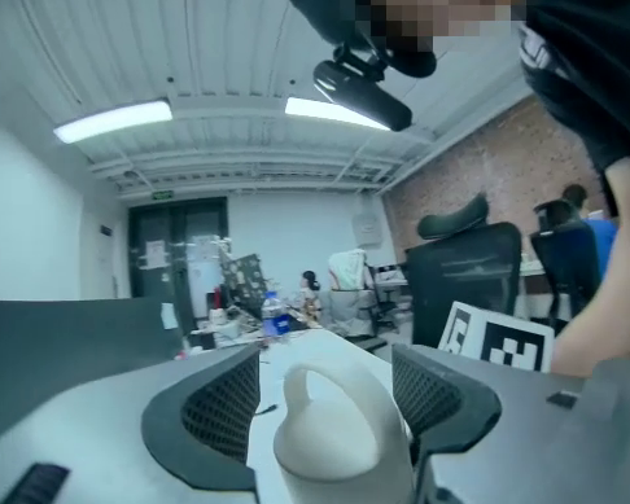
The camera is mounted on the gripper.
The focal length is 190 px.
Input: Could you figure out which of the spot at pixel (261, 274) and the spot at pixel (256, 198) is farther away?
Output: The spot at pixel (256, 198)
Input: So how far away from us is the spot at pixel (469, 174) in this picture?
Output: Approximately 2.02 meters
Input: what is distance of the spot at pixel (388, 276) to the camera
Output: Approximately 3.28 meters
Input: The spot at pixel (359, 210): how much farther than the spot at pixel (398, 152)?
Output: Approximately 0.94 meters
Input: Give me the range from the camera to the spot at pixel (406, 183).
Output: Approximately 3.15 meters
Input: Straight-line distance, the spot at pixel (406, 183) to the spot at pixel (388, 276)?
Output: Approximately 1.70 meters
Input: What is the Euclidean distance between the spot at pixel (359, 210) and the spot at pixel (469, 174)?
Output: Approximately 2.09 meters
Input: How far apart are the spot at pixel (261, 274) and the spot at pixel (398, 152) in real space, point to point?
Output: Approximately 3.07 meters
